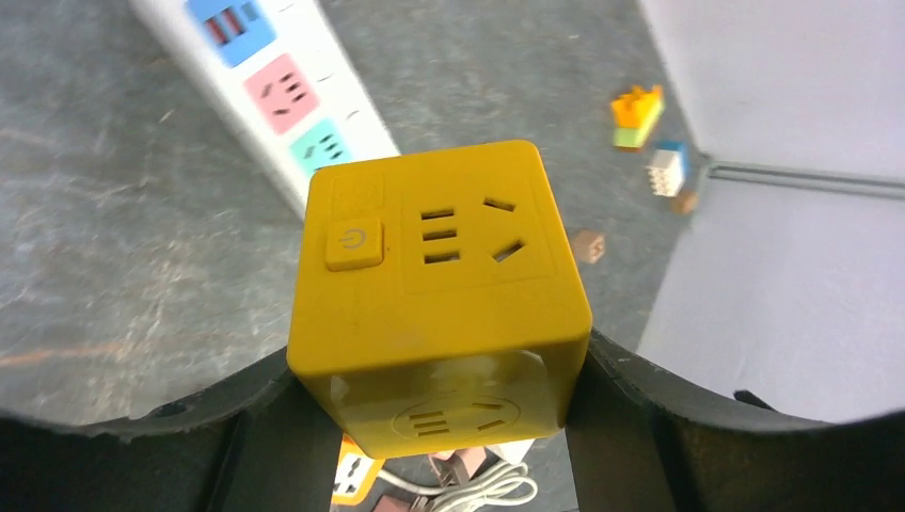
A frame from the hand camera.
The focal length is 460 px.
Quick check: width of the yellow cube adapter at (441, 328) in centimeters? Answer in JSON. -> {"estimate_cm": 5.8}
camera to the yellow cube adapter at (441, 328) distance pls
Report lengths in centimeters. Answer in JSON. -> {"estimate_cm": 8.8}
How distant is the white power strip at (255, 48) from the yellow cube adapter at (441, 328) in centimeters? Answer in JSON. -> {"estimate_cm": 22.7}
